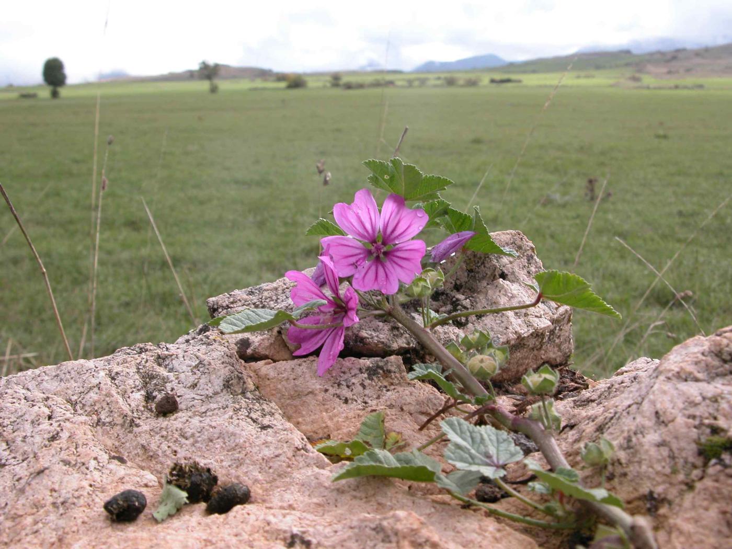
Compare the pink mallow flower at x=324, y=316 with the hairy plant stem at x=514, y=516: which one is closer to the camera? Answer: hairy plant stem
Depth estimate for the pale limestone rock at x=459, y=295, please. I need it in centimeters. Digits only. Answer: 44.2
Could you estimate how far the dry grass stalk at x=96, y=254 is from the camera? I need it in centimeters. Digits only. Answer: 59.8
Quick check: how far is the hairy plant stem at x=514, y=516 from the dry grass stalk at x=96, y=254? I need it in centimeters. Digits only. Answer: 37.6
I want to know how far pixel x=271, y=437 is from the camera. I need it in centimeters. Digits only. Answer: 36.6
